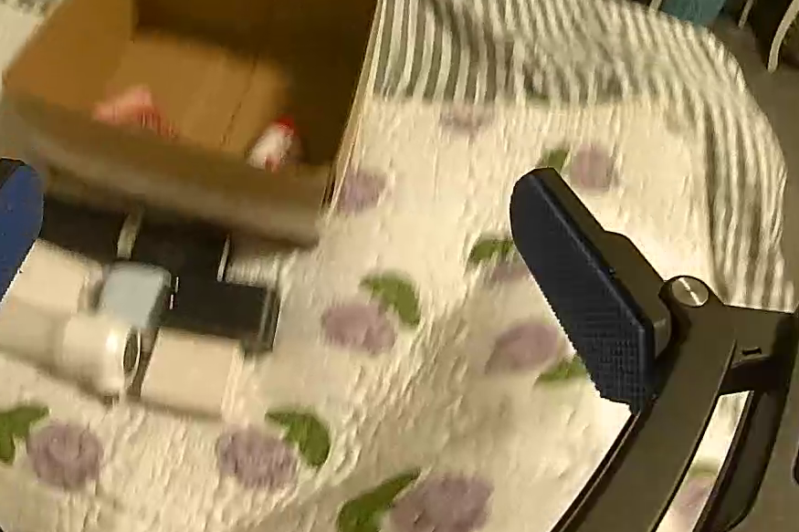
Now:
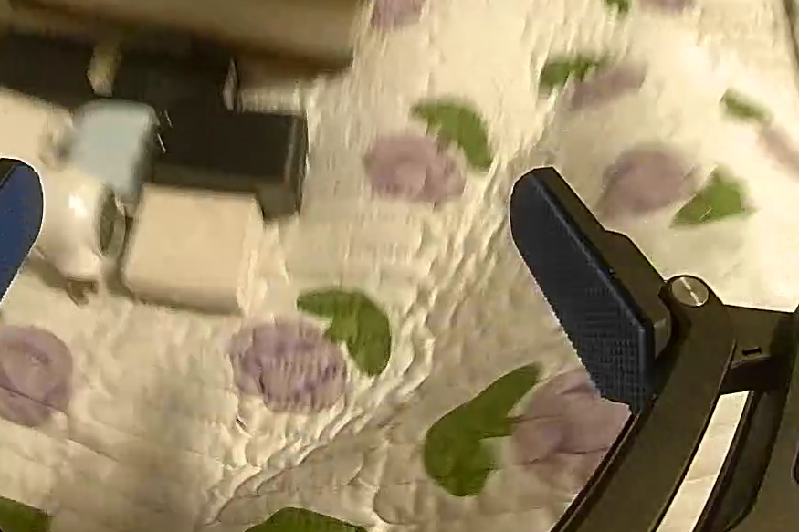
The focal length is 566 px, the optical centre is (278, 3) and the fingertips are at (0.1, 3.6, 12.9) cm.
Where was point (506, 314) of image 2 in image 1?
[409, 433]
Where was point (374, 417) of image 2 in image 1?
[313, 495]
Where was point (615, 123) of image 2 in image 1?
[516, 298]
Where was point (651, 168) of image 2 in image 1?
[533, 337]
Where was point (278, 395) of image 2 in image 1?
[246, 478]
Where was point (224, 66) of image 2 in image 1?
[221, 239]
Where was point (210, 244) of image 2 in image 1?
[204, 372]
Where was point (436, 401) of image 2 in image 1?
[353, 486]
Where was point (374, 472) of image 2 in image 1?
[305, 529]
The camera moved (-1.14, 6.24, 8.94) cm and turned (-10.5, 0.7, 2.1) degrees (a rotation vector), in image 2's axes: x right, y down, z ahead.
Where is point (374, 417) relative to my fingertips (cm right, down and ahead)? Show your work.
In image 1: (313, 495)
Lens distortion: too large to triangulate
Estimated depth ≈ 16.6 cm
Right of the camera ≈ 3.6 cm
Down from the camera ≈ 15.4 cm
From the fingertips = (right, down, depth) - fingertips = (3.6, 15.4, 16.6) - (0.1, 3.6, 12.9) = (3.5, 11.8, 3.7) cm
Between the fingers? no
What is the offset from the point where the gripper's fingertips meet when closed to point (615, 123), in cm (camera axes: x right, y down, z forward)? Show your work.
In image 1: (516, 298)
Lens distortion: significant, but it mostly cancels in the depth
Without the rotation = (516, 298) rotated by (10.5, -0.7, -2.1) degrees = (499, 167)
Shift in x = 499 - 615 = -116 px
Pixels from centre = 499 - 278 = 221 px
Depth = (focal length · move right - pixels from centre · move ahead) / shift = (566 · (-1.14) - 221 · 8.94) / (-116) = (-645.24 - 1975.74) / (-116) = -2620.98 / (-116) = 22.6 cm
Right of the camera ≈ 15.8 cm
Down from the camera ≈ 5.6 cm
From the fingertips = (right, down, depth) - fingertips = (15.8, 5.6, 22.6) - (0.1, 3.6, 12.9) = (15.7, 2.0, 9.7) cm
Between the fingers? no
